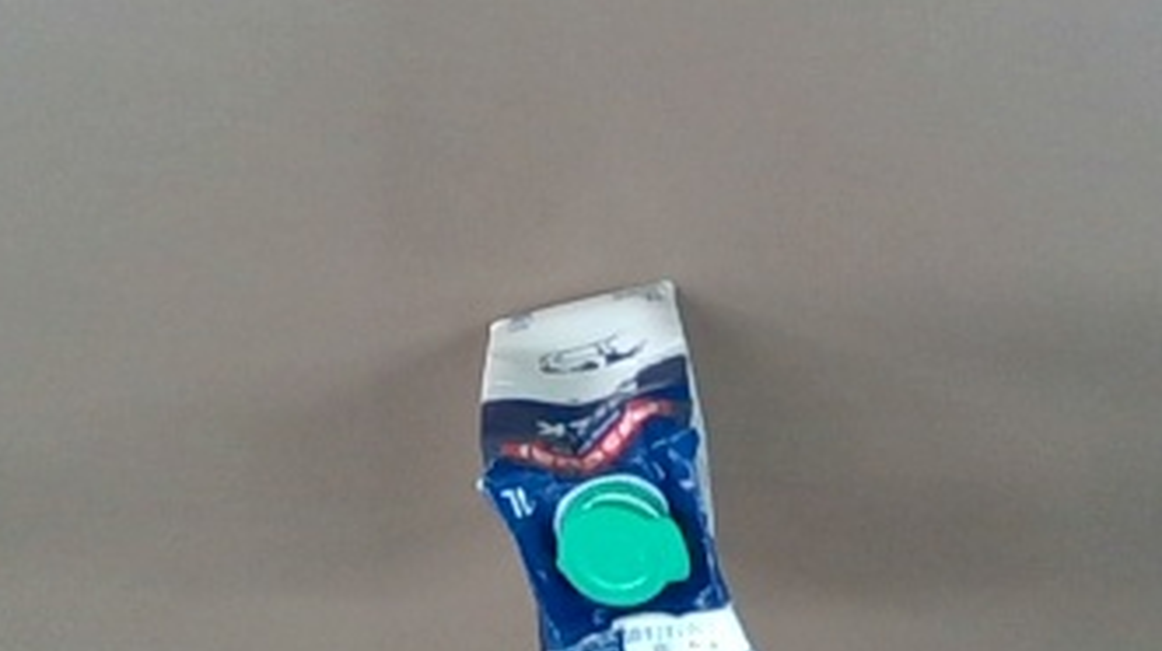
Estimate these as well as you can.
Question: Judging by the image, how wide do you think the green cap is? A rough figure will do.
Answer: 0.03 m

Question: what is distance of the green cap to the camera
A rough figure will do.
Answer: 0.36 m

